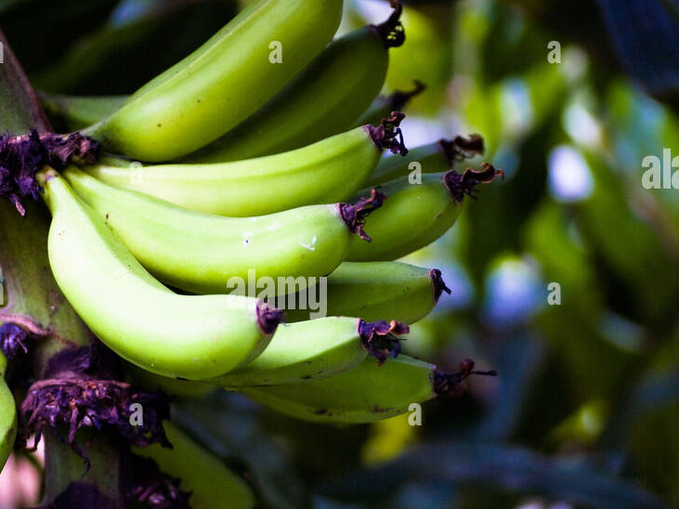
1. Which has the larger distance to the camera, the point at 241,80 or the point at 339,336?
The point at 241,80
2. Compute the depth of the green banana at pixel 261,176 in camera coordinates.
Approximately 64.6 cm
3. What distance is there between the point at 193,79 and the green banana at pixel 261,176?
Approximately 6.5 cm
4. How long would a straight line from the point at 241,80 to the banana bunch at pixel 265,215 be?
Approximately 7.2 cm
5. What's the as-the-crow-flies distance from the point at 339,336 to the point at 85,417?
Approximately 11.8 cm
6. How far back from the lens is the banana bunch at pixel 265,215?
Approximately 64.3 cm
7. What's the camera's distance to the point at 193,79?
Approximately 67.1 cm
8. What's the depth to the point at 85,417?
Approximately 60.6 cm
